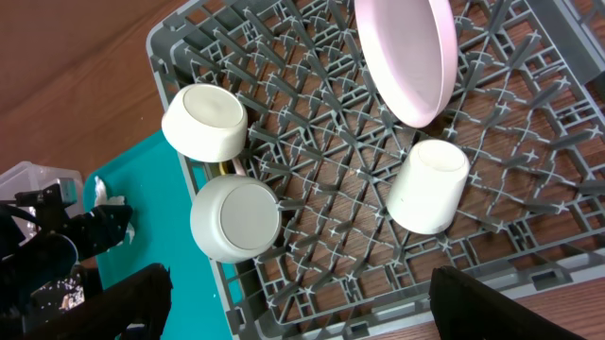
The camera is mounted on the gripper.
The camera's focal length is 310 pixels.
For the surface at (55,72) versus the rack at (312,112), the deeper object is the surface at (55,72).
